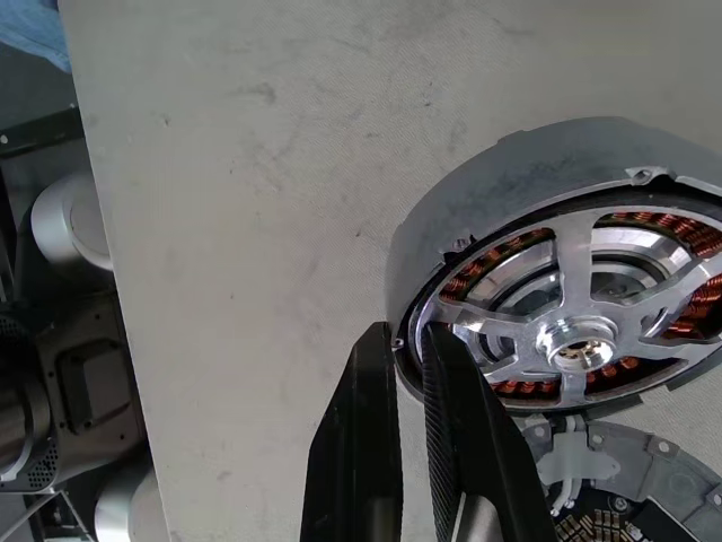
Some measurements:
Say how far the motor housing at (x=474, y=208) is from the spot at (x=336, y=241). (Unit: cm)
Roughly 10.2 cm.
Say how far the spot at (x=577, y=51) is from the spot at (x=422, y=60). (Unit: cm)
Roughly 5.2 cm.
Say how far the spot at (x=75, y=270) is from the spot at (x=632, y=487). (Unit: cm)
Roughly 37.8 cm.
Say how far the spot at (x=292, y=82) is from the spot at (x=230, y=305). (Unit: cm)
Roughly 9.8 cm.
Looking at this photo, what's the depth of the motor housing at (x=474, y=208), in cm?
Roughly 8.4 cm.
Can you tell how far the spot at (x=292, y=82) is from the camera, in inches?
Roughly 7.0 in.
